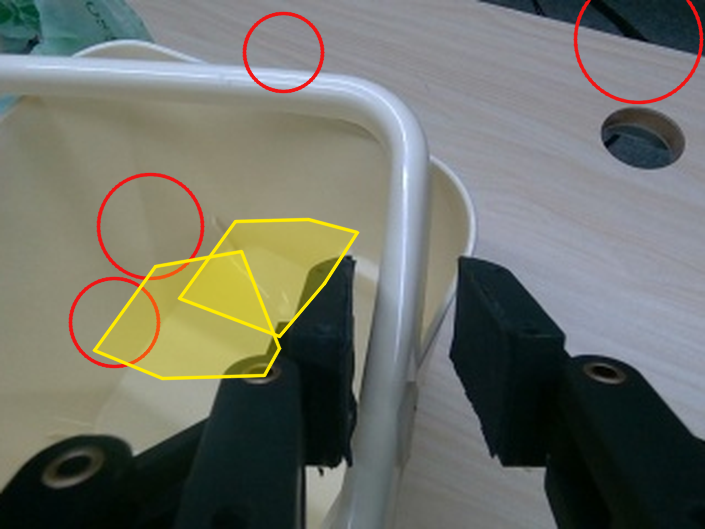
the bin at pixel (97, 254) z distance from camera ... 22.3 centimeters
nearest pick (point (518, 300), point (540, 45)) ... point (518, 300)
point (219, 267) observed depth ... 28.4 centimeters
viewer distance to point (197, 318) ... 27.2 centimeters
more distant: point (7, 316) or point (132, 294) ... point (132, 294)
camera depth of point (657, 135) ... 30.7 centimeters
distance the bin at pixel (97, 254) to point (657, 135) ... 33.8 centimeters
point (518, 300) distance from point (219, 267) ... 22.7 centimeters
